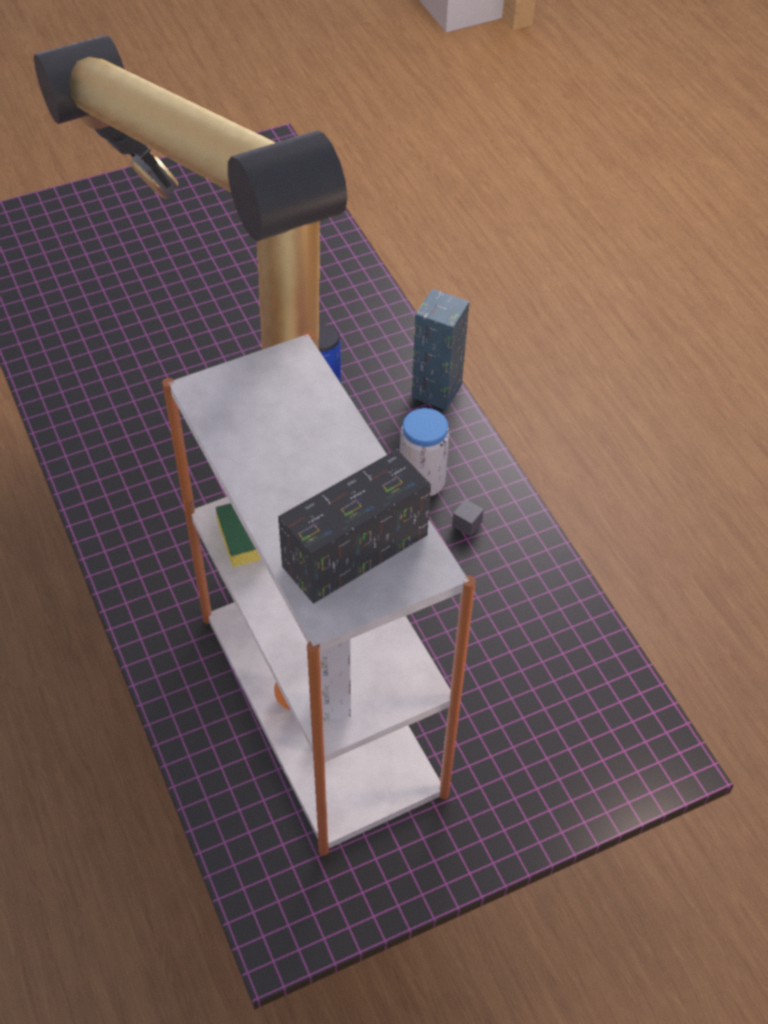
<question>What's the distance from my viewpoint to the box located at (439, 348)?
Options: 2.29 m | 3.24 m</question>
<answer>2.29 m</answer>
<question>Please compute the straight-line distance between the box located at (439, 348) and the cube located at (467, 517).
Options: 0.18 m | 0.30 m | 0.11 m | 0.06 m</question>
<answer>0.30 m</answer>
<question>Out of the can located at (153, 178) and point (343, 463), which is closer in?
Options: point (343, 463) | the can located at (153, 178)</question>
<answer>point (343, 463)</answer>
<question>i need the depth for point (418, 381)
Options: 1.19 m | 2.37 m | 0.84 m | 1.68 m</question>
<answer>2.37 m</answer>
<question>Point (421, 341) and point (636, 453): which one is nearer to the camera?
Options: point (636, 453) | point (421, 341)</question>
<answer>point (421, 341)</answer>
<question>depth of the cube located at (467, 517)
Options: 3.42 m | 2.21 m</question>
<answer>2.21 m</answer>
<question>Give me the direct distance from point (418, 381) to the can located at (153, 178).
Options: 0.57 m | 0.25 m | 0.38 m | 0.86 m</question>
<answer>0.57 m</answer>
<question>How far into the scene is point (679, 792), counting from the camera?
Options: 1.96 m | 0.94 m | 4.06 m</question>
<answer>1.96 m</answer>
